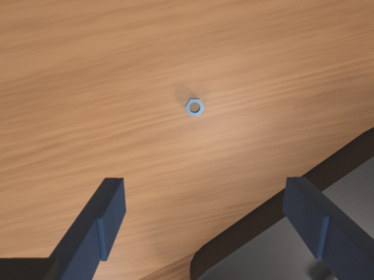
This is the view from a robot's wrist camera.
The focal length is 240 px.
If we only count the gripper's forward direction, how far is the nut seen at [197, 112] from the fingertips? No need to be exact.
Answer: Around 0.08 m to go.
